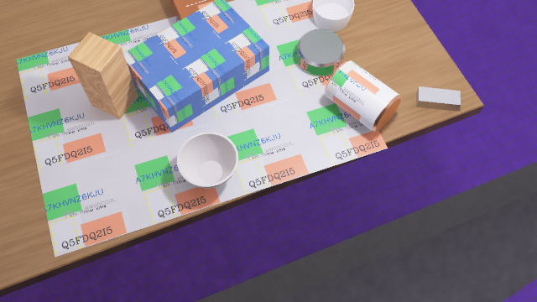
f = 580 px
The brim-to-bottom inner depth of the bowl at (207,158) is 4.6 cm.
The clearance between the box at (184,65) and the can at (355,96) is 11.4 cm.
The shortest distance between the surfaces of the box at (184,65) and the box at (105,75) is 0.5 cm.
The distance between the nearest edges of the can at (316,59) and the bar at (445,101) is 14.1 cm.
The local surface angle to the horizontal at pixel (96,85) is 90°.
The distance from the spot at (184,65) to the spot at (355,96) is 28.7 cm.
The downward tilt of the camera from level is 62°.
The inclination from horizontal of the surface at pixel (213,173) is 0°.
